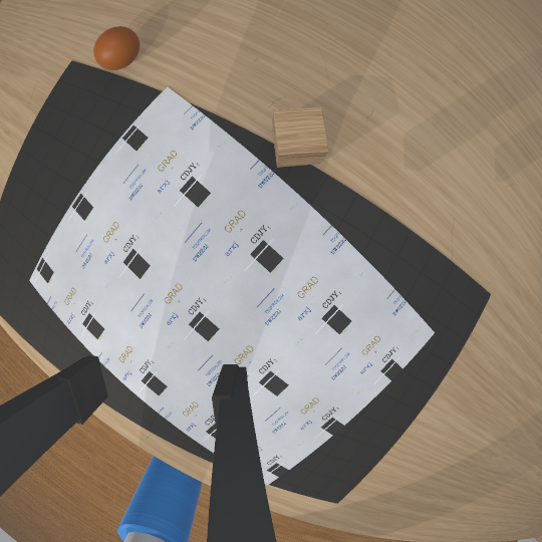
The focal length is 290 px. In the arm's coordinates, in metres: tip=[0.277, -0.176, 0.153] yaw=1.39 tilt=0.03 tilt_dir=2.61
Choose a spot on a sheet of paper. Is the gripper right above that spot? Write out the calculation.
Sheet of paper: pixel (223, 288)
Where the gripper would land: (201, 326)
Offset right in the image: about 0.018 m
Offset up in the image: about 0.029 m
Image right, in the arm's axes = (cos(yaw), sin(yaw)) = (cos(1.39), sin(1.39)) = (0.180, 0.984)
Image up, in the arm's axes = (-sin(yaw), cos(yaw)) = (-0.984, 0.180)
Move = offset right * image right + offset up * image up = 0.018 * (0.180, 0.984) + 0.029 * (-0.984, 0.180) = (-0.025, 0.023) m
Goal = tip + move = (0.277, -0.176) + (-0.025, 0.023) = (0.252, -0.153) m
Length of the move = sqrt((-0.025)^2 + 0.023^2) = 0.034 m
Lined up (within 0.02 m)? 0.034 >= 0.02, so no
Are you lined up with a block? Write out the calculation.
Block: pixel (299, 137)
Where the gripper would land: (201, 326)
Offset right in the image: about 0.072 m
Offset up in the image: about 0.126 m
Image right, in the arm's axes = (cos(yaw), sin(yaw)) = (cos(1.39), sin(1.39)) = (0.180, 0.984)
Image up, in the arm's axes = (-sin(yaw), cos(yaw)) = (-0.984, 0.180)
Move = offset right * image right + offset up * image up = 0.072 * (0.180, 0.984) + 0.126 * (-0.984, 0.180) = (-0.111, 0.094) m
Goal = tip + move = (0.277, -0.176) + (-0.111, 0.094) = (0.166, -0.082) m
Length of the move = sqrt((-0.111)^2 + 0.094^2) = 0.145 m
Lined up (within 0.02 m)? 0.145 >= 0.02, so no
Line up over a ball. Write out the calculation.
Ball: pixel (116, 48)
Where the gripper would land: (201, 326)
Offset right in the image: about -0.063 m
Offset up in the image: about 0.216 m
Image right, in the arm's axes = (cos(yaw), sin(yaw)) = (cos(1.39), sin(1.39)) = (0.180, 0.984)
Image up, in the arm's axes = (-sin(yaw), cos(yaw)) = (-0.984, 0.180)
Move = offset right * image right + offset up * image up = -0.063 * (0.180, 0.984) + 0.216 * (-0.984, 0.180) = (-0.224, -0.023) m
Goal = tip + move = (0.277, -0.176) + (-0.224, -0.023) = (0.053, -0.199) m
Length of the move = sqrt((-0.224)^2 + (-0.023)^2) = 0.225 m
Lined up before the move (within 0.02 m)? 0.225 >= 0.02, so no
